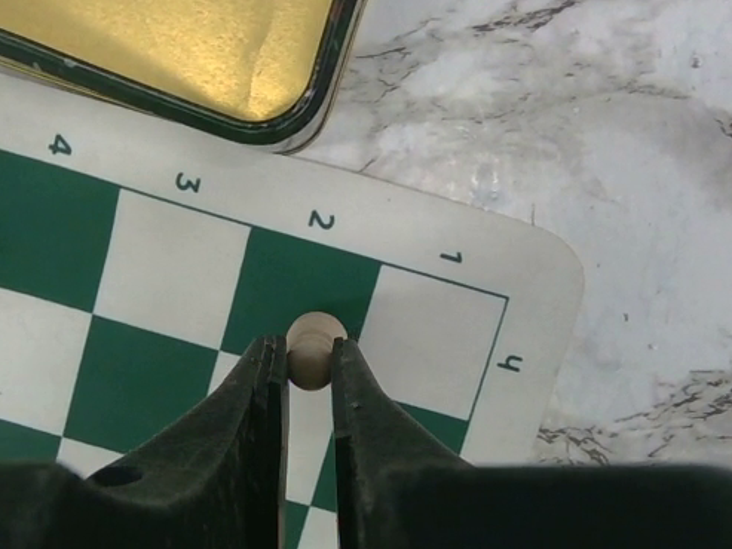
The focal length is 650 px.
depth from camera for the spot at pixel (x=602, y=186)
About 18.4 cm
How much is the distance from the spot at pixel (x=77, y=220) to the spot at pixel (x=538, y=98)?
About 13.2 cm
Distance of the spot at pixel (x=155, y=388) from the lens?
About 18.0 cm
what is distance of the spot at pixel (x=538, y=98) to the camera
About 18.1 cm
Could you tell me how far apart the spot at pixel (x=438, y=89) and the spot at pixel (x=703, y=169) really are?
About 7.8 cm
